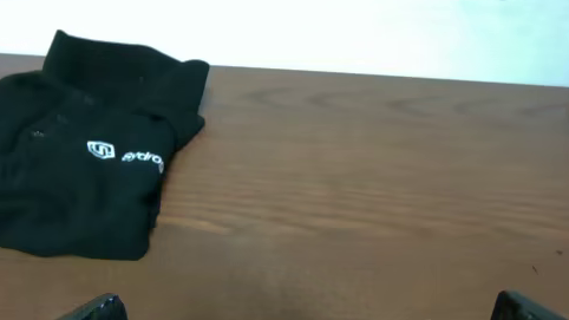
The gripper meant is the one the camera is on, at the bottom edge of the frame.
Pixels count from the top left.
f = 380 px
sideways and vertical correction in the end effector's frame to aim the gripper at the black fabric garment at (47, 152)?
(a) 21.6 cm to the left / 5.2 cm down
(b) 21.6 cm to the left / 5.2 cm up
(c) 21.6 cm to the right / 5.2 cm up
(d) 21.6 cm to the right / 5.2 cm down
(a) 21.6 cm to the left / 5.2 cm down
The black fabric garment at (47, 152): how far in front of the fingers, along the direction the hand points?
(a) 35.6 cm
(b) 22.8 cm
(b) 22.8 cm
